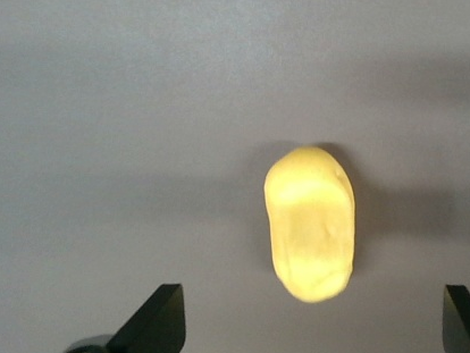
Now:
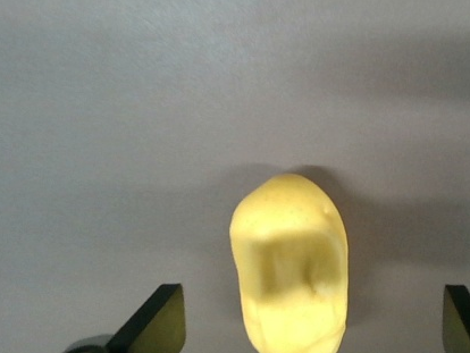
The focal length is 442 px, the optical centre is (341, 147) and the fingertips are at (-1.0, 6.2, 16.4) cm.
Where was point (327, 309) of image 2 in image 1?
[338, 248]
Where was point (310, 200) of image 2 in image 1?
[326, 164]
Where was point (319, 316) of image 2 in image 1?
[332, 253]
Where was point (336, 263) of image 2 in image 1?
[346, 215]
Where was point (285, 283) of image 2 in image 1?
[307, 227]
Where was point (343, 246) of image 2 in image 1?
[351, 203]
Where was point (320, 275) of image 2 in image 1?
[334, 223]
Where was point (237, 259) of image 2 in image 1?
[270, 209]
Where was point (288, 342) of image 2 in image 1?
[308, 273]
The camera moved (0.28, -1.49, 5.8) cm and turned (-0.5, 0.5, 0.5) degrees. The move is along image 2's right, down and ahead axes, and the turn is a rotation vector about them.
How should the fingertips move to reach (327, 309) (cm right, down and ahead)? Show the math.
Match in image 1: (338, 248)
Lens distortion: small
With the camera's turn undone = (338, 248) rotated by (0.5, -0.5, -0.5) degrees = (335, 244)
Parallax in y = 244 − 309 = -65 px
Pixels from centre = 244 − 147 = 97 px
Depth = (focal length × move down − pixels from centre × move ahead) ÷ parallax = (442 × (-1.49) − 97 × 5.8) ÷ (-65) = (-658.58 − 562.6) ÷ (-65) = -1221.18 ÷ (-65) = 18.8 cm
Right of the camera = (x − centre x) × depth ÷ focal length = (327 − 341) × 18.8 ÷ 442 = -0.6 cm
Down from the camera = (y − centre y) × depth ÷ focal length = (309 − 147) × 18.8 ÷ 442 = 6.9 cm
From the fingertips = (right, down, depth) − fingertips = (-0.6, 6.9, 18.8) − (-1.0, 6.2, 16.4) = (0.4, 0.7, 2.4) cm
Would closing now pinch that exact spot? no
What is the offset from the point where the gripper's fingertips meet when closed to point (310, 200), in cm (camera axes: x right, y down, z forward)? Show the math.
Match in image 1: (326, 164)
Lens distortion: small
With the camera's turn undone = (326, 164) rotated by (0.5, -0.5, -0.5) degrees = (322, 160)
Parallax in y = 160 − 200 = -40 px
Pixels from centre = 160 − 147 = 13 px
Depth = (focal length × move down − pixels from centre × move ahead) ÷ parallax = (442 × (-1.49) − 13 × 5.8) ÷ (-40) = (-658.58 − 75.4) ÷ (-40) = -733.98 ÷ (-40) = 18.3 cm
Right of the camera = (x − centre x) × depth ÷ focal length = (310 − 341) × 18.3 ÷ 442 = -1.3 cm
Down from the camera = (y − centre y) × depth ÷ focal length = (200 − 147) × 18.3 ÷ 442 = 2.2 cm
From the fingertips = (right, down, depth) − fingertips = (-1.3, 2.2, 18.3) − (-1.0, 6.2, 16.4) = (-0.3, -4.0, 1.9) cm
Would closing now pinch that exact spot? no
